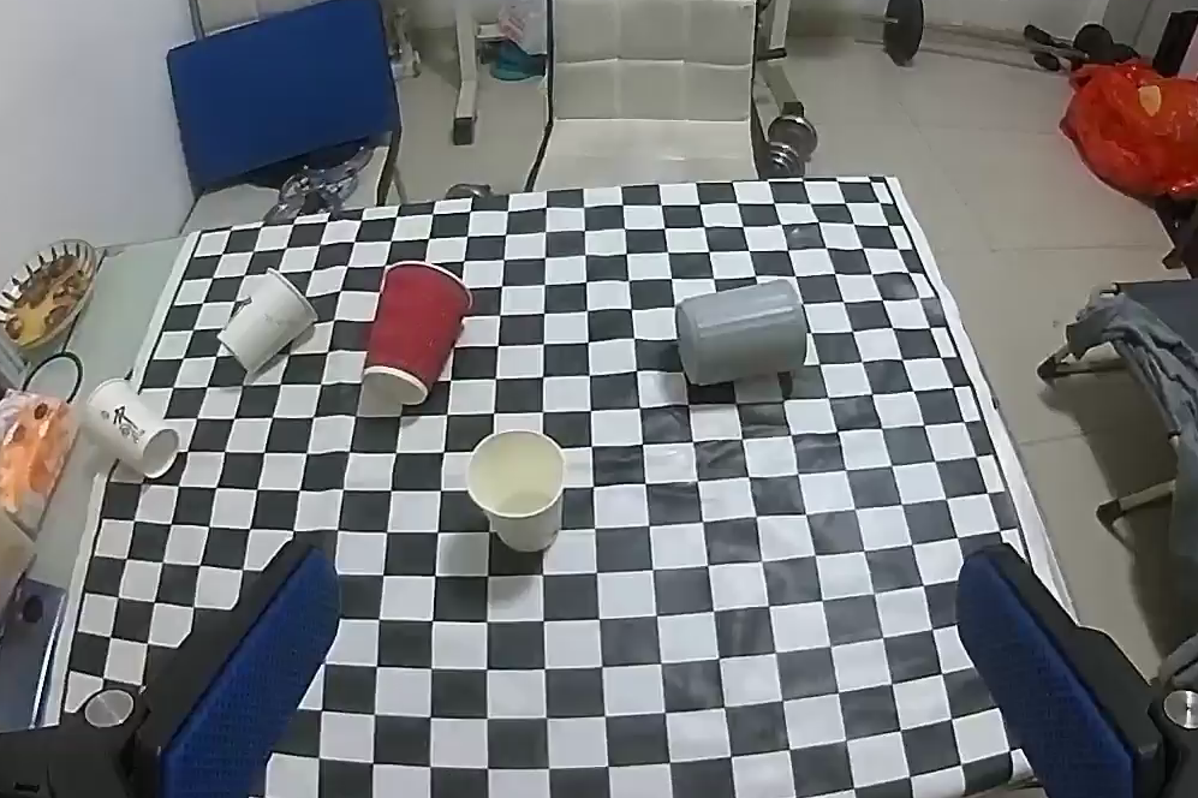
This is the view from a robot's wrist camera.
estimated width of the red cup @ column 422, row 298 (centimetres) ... 8
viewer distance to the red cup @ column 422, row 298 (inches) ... 26
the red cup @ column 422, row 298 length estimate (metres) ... 0.13
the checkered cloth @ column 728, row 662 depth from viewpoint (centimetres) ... 54
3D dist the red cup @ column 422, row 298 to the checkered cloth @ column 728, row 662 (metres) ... 0.42
